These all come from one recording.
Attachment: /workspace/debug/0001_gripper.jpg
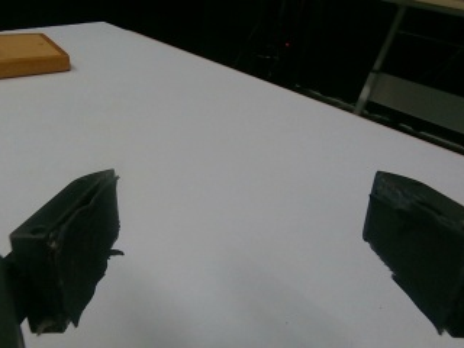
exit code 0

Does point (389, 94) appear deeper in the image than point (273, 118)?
Yes
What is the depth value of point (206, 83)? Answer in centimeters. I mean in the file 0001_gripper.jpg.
46.8 centimetres.
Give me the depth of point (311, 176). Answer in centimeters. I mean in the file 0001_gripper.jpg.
I'd say 31.3 centimetres.
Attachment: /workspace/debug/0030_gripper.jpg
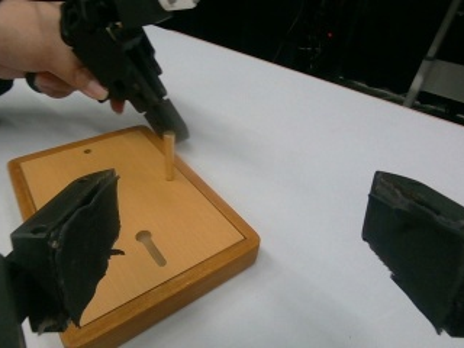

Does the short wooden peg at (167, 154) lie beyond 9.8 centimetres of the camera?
Yes
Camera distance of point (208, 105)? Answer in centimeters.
I'd estimate 39.1 centimetres.
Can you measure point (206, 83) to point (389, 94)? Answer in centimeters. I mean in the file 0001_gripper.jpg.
About 150.0 centimetres, straight-line.
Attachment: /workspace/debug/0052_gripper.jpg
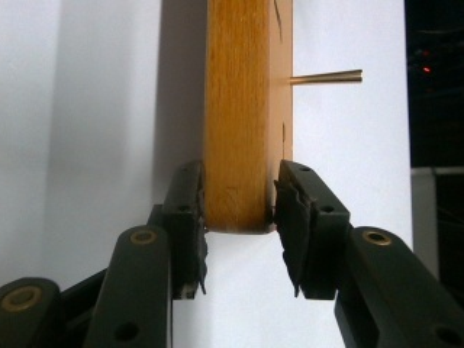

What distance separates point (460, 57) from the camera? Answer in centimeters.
Point (460, 57) sits about 159.3 centimetres away.
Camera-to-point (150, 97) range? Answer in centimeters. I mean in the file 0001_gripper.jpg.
It's roughly 39.6 centimetres from the lens.
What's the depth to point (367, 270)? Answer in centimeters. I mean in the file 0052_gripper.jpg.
I'd say 6.3 centimetres.
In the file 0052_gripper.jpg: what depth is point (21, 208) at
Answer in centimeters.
It's about 10.9 centimetres away.
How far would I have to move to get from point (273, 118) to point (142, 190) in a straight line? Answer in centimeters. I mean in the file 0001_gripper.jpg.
21.7 centimetres
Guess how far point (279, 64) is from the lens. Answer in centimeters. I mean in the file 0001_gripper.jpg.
That's 195.8 centimetres.
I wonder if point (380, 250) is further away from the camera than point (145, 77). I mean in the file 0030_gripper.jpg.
No
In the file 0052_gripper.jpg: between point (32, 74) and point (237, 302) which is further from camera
That would be point (237, 302).
